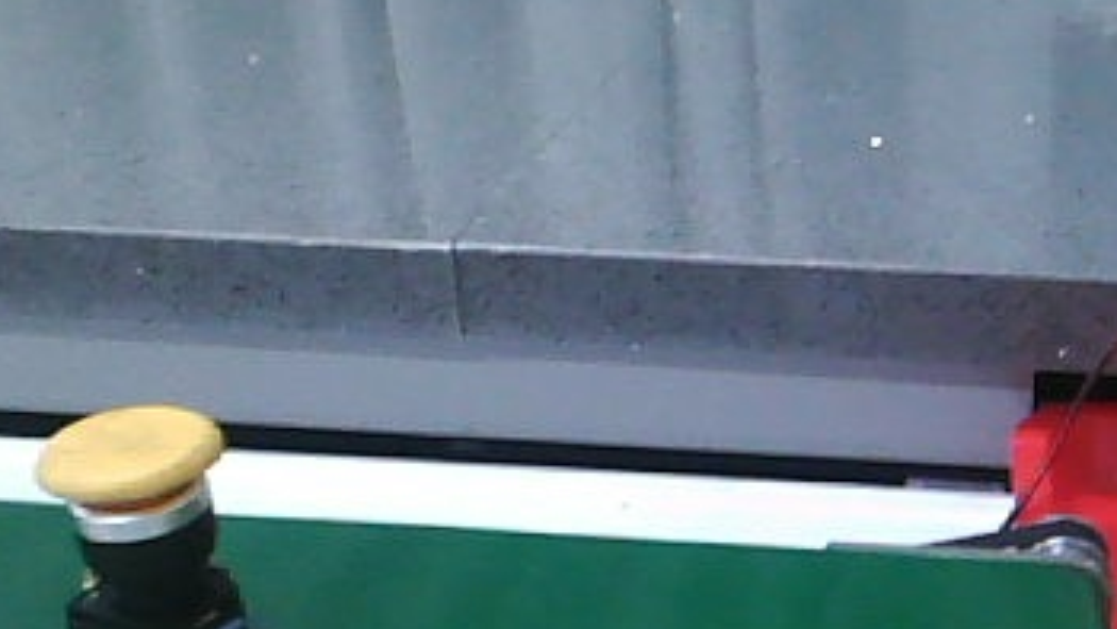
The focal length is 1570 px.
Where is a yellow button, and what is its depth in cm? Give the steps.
Pixel: (126, 458)
Endpoints: (43, 456), (215, 456)
Size in the image = 215 - 43 = 172 px
True size ~ 3.6 cm
Depth = focal length * true size / size in the image = 1570 * 3.6 / 172 = 32.9 cm
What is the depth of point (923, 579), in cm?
42.6
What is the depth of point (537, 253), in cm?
58.4
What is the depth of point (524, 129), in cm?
73.4
